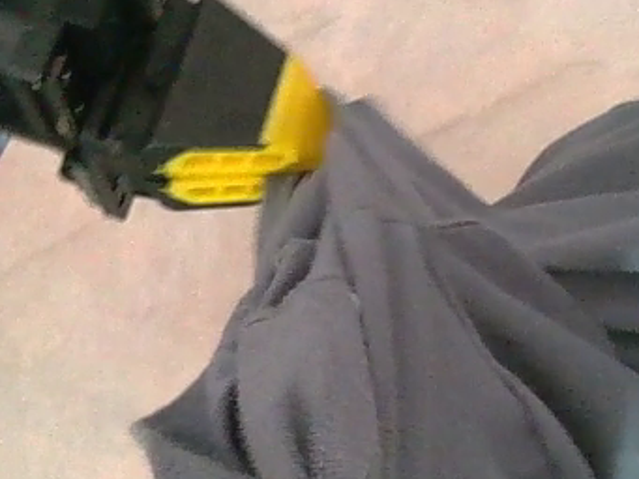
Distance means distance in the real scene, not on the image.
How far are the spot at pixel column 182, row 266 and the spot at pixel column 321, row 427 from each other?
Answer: 42.6 cm
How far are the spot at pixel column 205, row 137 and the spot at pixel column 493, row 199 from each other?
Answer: 21.0 cm
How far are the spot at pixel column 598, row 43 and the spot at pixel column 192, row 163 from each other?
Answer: 27.2 cm
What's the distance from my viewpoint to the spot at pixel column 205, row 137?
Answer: 24.0 cm
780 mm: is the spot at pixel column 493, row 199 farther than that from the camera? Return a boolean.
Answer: false
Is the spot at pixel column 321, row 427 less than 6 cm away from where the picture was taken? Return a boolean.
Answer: false
